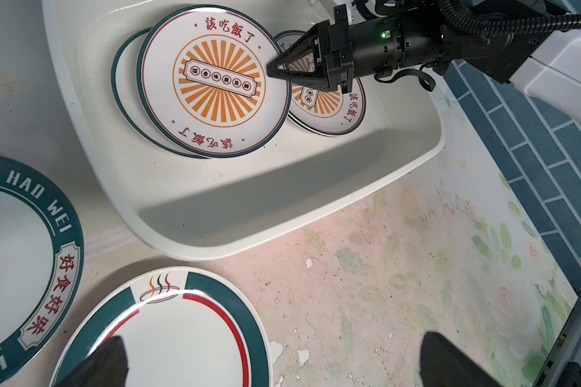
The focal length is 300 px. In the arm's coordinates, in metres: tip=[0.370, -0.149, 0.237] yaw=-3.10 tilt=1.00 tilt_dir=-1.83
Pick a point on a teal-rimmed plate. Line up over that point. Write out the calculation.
Teal-rimmed plate: pixel (179, 344)
Going straight down, the gripper lands at: (166, 342)
Gap right in the image ≈ 0.012 m
Gap up in the image ≈ 0.000 m
Image right, in the arm's axes = (cos(yaw), sin(yaw)) = (cos(-3.10), sin(-3.10)) = (-0.999, -0.042)
Image up, in the arm's axes = (-sin(yaw), cos(yaw)) = (0.042, -0.999)
Move = gap right * image right + gap up * image up = 0.012 * (-0.999, -0.042) + 0.000 * (0.042, -0.999) = (-0.012, -0.001) m
Goal = tip + move = (0.370, -0.149) + (-0.012, -0.001) = (0.358, -0.150) m
Distance to move = sqrt((-0.012)^2 + (-0.001)^2) = 0.012 m
Lined up to begin with (within 0.02 m)? 0.012 < 0.02, so yes
